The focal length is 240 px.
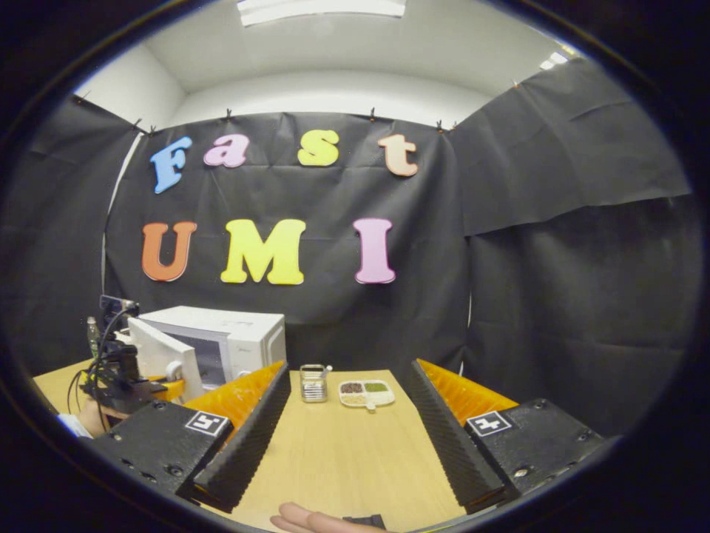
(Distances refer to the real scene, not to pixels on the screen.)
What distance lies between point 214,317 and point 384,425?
59.5cm

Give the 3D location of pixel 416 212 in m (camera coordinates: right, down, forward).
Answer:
(0.276, -0.274, 1.022)

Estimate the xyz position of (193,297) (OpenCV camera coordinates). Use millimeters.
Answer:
(-699, 148, 852)

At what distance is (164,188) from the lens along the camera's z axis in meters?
0.842

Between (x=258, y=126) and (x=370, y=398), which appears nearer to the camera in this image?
(x=370, y=398)

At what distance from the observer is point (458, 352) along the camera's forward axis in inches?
37.79

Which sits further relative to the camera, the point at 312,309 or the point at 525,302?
the point at 312,309

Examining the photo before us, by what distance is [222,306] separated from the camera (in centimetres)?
88.5

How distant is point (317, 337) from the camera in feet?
3.025

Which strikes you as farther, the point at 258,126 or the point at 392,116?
the point at 392,116

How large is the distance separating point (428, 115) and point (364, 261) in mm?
1230

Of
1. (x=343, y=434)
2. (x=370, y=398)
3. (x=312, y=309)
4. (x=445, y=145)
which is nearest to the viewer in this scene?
(x=343, y=434)

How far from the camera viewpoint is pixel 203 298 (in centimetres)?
86.4

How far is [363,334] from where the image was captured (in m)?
0.950

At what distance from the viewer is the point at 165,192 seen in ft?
2.748

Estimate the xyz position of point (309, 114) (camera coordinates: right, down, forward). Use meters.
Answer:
(-0.239, -0.962, 1.053)

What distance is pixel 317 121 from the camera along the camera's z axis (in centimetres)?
105.2

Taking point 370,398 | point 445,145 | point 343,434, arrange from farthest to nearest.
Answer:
point 445,145
point 370,398
point 343,434

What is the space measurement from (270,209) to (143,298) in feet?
2.546

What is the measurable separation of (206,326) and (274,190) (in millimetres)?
732

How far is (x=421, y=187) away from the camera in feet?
3.376

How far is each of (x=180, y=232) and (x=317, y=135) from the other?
2.813 feet

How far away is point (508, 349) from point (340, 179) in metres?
1.073
